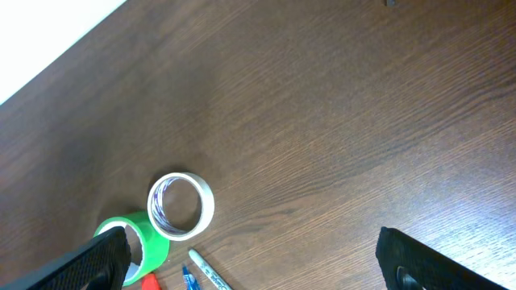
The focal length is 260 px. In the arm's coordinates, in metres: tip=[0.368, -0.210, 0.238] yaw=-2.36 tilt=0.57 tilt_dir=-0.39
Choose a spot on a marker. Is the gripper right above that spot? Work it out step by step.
Marker: pixel (214, 277)
Spot straight below the gripper: (303, 189)
Error right in the image ≈ -0.118 m
Error up in the image ≈ -0.117 m
Image right, in the arm's axes = (cos(yaw), sin(yaw)) = (cos(-2.36), sin(-2.36)) = (-0.710, -0.704)
Image up, in the arm's axes = (-sin(yaw), cos(yaw)) = (0.704, -0.710)
Move = error right · image right + error up · image up = -0.118 · (-0.710, -0.704) + (-0.117) · (0.704, -0.710) = (0.001, 0.166) m
Target = tip + move = (0.368, -0.210) + (0.001, 0.166) = (0.369, -0.044) m
Distance to move = √(0.001² + 0.166²) = 0.166 m
Lined up (within 0.02 m)? 0.166 ≥ 0.02, so no
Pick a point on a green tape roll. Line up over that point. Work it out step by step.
Green tape roll: pixel (155, 244)
Spot straight below the gripper: (303, 189)
Error right in the image ≈ -0.195 m
Error up in the image ≈ -0.076 m
Image right, in the arm's axes = (cos(yaw), sin(yaw)) = (cos(-2.36), sin(-2.36)) = (-0.710, -0.704)
Image up, in the arm's axes = (-sin(yaw), cos(yaw)) = (0.704, -0.710)
Move = error right · image right + error up · image up = -0.195 · (-0.710, -0.704) + (-0.076) · (0.704, -0.710) = (0.085, 0.191) m
Target = tip + move = (0.368, -0.210) + (0.085, 0.191) = (0.453, -0.019) m
Distance to move = √(0.085² + 0.191²) = 0.209 m
Already lined up (within 0.02 m)? 0.209 ≥ 0.02, so no
